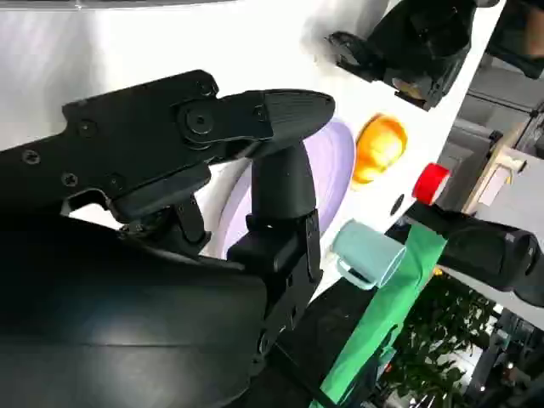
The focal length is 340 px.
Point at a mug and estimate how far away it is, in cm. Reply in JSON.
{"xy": [365, 256], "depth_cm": 52.1}
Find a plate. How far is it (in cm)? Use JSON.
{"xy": [338, 166], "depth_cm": 38.3}
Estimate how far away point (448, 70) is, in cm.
23.2
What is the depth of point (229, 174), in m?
0.27
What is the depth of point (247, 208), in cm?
30.2
